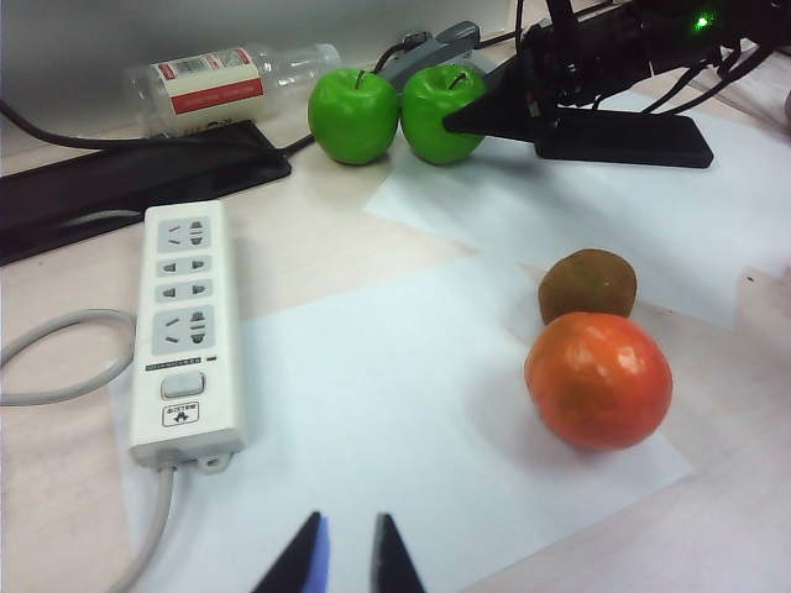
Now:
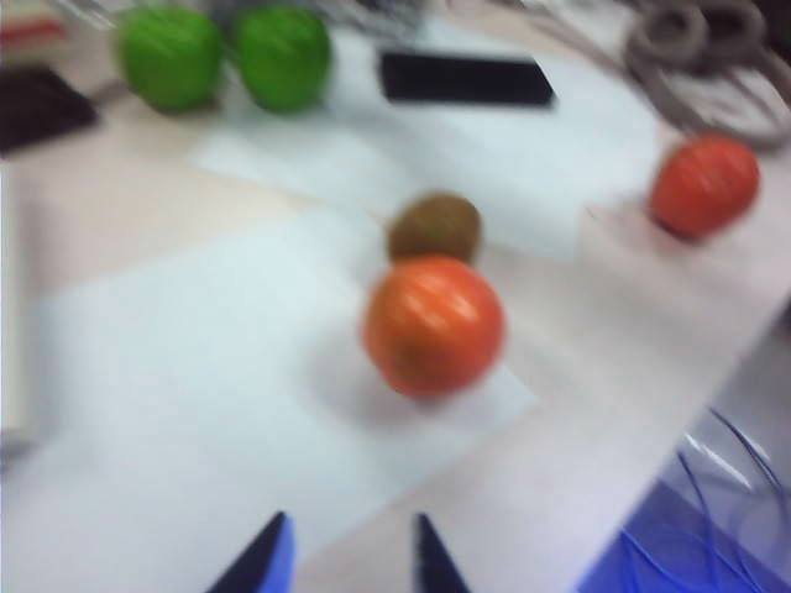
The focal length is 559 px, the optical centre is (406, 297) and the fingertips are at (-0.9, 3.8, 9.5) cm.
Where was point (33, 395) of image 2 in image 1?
[242, 402]
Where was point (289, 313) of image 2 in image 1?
[451, 353]
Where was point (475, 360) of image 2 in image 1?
[642, 415]
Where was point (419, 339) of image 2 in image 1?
[590, 387]
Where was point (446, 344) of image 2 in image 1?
[617, 395]
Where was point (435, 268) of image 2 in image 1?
[601, 323]
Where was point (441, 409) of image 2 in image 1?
[600, 465]
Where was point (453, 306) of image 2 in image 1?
[624, 359]
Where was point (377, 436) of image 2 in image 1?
[537, 480]
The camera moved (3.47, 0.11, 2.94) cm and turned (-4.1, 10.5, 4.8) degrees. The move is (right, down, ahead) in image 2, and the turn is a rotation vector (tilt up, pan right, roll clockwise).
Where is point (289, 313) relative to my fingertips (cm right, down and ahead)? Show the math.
Match in image 1: (451, 353)
Lens distortion: small
Corrected for the turn = (451, 353) rotated by (4.1, -10.5, -4.8) degrees = (351, 313)
Disparity in x = 351 - 289 = 62 px
Pixels from centre = 351 - 406 = -55 px
Depth = (focal length · move right - pixels from centre · move ahead) / disparity = (559 · 3.47 - (-55) · 2.94) / 62 = (1939.73 - (-161.7)) / 62 = 2101.43 / 62 = 33.9 cm
Right of the camera = (x - centre x) · depth / focal length = (289 - 406) · 33.9 / 559 = -7.1 cm
Down from the camera = (y - centre y) · depth / focal length = (313 - 297) · 33.9 / 559 = 1.0 cm
Offset = (right, down, depth) - fingertips = (-7.1, 1.0, 33.9) - (-0.9, 3.8, 9.5) = (-6.2, -2.8, 24.4) cm
If I closed now, would that point be between the fingertips? no
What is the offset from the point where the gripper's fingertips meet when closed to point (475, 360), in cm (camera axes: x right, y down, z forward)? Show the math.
Match in image 1: (642, 415)
Lens distortion: small
Corrected for the turn = (642, 415) rotated by (4.1, -10.5, -4.8) degrees = (534, 354)
Disparity in x = 534 - 475 = 59 px
Pixels from centre = 534 - 406 = 128 px
Depth = (focal length · move right - pixels from centre · move ahead) / disparity = (559 · 3.47 - 128 · 2.94) / 59 = (1939.73 - 376.32) / 59 = 1563.41 / 59 = 26.5 cm
Right of the camera = (x - centre x) · depth / focal length = (475 - 406) · 26.5 / 559 = 3.3 cm
Down from the camera = (y - centre y) · depth / focal length = (360 - 297) · 26.5 / 559 = 3.0 cm
Offset = (right, down, depth) - fingertips = (3.3, 3.0, 26.5) - (-0.9, 3.8, 9.5) = (4.2, -0.8, 17.0) cm
If I closed now, would that point be between the fingertips? no
